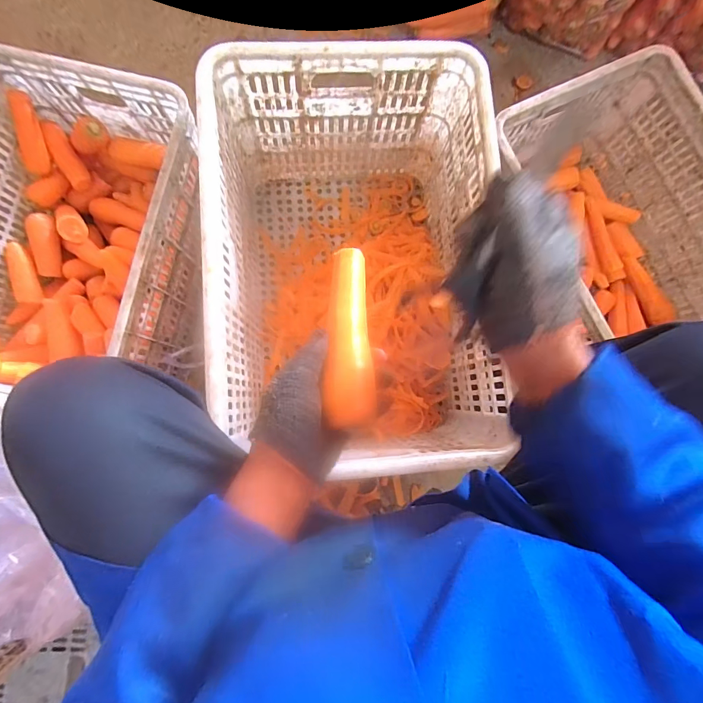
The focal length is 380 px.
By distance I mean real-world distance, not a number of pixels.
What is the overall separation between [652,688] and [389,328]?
0.62 m

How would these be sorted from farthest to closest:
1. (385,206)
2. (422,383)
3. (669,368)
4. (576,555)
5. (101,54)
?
(101,54)
(385,206)
(422,383)
(669,368)
(576,555)

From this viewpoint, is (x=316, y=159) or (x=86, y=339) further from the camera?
(x=316, y=159)

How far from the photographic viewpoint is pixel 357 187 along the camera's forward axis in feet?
2.83

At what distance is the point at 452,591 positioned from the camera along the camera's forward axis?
0.22 m

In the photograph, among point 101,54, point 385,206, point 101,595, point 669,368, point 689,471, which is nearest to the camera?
point 689,471

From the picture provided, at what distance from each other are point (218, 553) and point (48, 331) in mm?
605

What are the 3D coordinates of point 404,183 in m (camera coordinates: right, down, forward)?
(0.119, -0.381, 0.868)

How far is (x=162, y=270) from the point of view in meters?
0.63

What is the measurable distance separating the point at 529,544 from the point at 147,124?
0.84 m

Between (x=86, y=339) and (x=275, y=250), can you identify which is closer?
(x=86, y=339)

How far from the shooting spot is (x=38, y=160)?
0.71 meters

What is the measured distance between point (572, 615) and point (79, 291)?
0.86 meters

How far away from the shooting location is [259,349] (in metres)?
0.77

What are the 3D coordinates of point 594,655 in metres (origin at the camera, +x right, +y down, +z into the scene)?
(0.106, 0.133, 0.168)

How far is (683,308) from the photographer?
821 millimetres

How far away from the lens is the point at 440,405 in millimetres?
813

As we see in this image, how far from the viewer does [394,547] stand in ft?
0.88

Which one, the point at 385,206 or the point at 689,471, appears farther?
the point at 385,206

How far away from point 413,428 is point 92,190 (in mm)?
784

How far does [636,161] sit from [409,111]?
494mm

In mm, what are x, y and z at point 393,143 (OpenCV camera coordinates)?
(85, -418, 769)

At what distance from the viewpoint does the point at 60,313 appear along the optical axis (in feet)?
2.19
